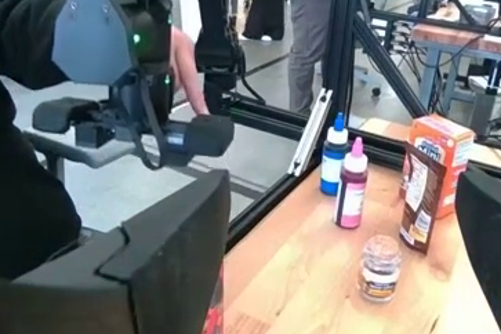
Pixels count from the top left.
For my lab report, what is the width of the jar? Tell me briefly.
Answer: Approximately 37 mm.
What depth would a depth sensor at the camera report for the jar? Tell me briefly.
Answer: Looks like 445 mm.
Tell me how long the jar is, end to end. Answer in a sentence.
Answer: My estimate is 67 mm.
